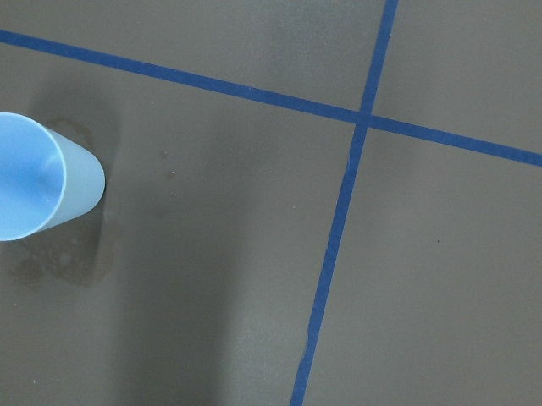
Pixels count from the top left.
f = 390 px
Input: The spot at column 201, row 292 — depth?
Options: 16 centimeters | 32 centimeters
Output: 32 centimeters
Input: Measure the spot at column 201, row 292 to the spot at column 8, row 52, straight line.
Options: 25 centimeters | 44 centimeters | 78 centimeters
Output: 25 centimeters
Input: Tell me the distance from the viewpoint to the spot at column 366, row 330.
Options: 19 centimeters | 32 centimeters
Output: 32 centimeters
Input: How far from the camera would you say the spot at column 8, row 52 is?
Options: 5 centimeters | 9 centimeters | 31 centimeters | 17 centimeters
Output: 31 centimeters
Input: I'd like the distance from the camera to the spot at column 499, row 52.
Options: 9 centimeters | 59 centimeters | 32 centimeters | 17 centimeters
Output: 32 centimeters
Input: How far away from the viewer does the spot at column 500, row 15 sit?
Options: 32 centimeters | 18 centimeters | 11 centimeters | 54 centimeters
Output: 32 centimeters
